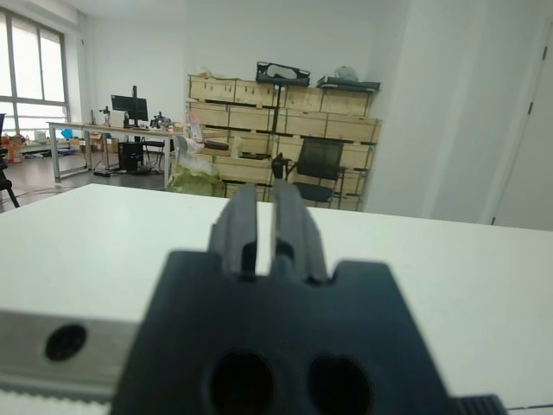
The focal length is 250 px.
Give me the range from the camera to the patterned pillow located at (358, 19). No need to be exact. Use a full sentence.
This image doesn't seem to have a patterned pillow in it.
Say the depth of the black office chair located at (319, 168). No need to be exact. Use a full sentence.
By my estimate, the black office chair located at (319, 168) is 8 ft from the camera.
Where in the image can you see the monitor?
(130, 105)
